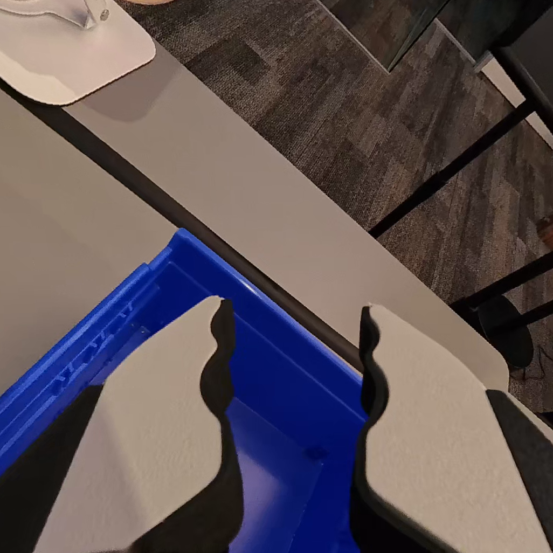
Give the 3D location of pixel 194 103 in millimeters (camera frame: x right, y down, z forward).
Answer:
(-80, -167, 480)

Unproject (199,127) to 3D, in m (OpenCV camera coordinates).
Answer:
(-0.074, -0.140, 0.466)

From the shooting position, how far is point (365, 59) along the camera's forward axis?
2.537m

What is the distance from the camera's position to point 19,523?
6.1 centimetres

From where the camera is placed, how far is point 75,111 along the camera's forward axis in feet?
1.299

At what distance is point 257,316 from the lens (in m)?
0.272

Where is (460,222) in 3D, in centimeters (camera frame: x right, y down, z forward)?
(94.6, -24.2, 222.7)

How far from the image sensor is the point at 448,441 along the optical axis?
0.243ft

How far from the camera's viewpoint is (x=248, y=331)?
0.282 metres

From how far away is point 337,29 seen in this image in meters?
2.521

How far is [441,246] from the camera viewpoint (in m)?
2.029

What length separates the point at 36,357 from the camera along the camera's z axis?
28.1 cm
